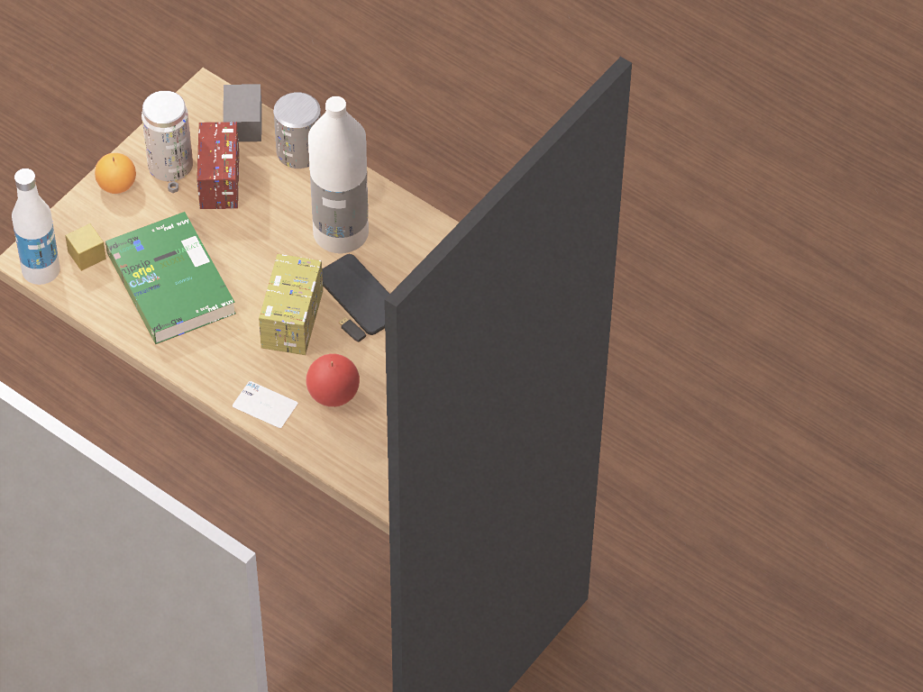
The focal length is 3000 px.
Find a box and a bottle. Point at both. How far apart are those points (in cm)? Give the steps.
Box: at (218, 165), depth ≈ 473.1 cm
Bottle: at (338, 179), depth ≈ 457.6 cm
Difference across the image ≈ 19.8 cm
Depth difference = 473.1 − 457.6 = 15.5 cm
Straight-line distance = √(difference across the image² + depth difference²) = √(19.8² + 15.5²) = 25.1 cm
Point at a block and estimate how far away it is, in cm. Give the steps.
Position in the image: (243, 110)
Edges: (242, 85), (242, 141)
Apparent size = 141 − 85 = 56 px
Real size ≈ 9.3 cm
Depth = focal length × real size / apparent size = 3000 × 9.3 / 56 = 498.2 cm
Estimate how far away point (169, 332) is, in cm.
461.5
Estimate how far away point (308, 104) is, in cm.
476.0
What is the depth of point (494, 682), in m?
5.175
